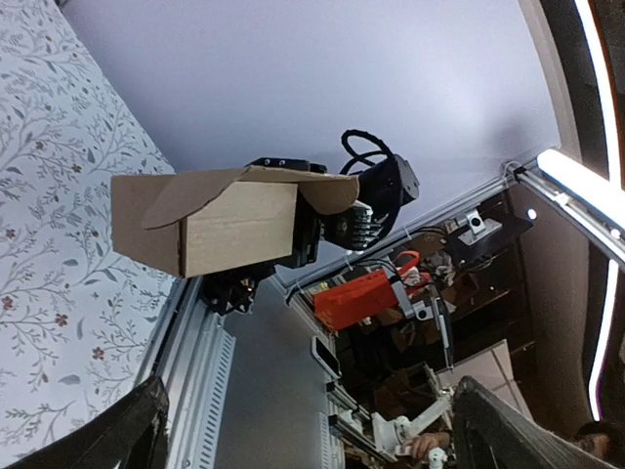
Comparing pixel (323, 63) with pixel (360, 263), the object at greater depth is pixel (360, 263).
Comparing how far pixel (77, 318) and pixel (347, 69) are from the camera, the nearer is pixel (77, 318).
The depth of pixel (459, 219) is 857 millimeters.
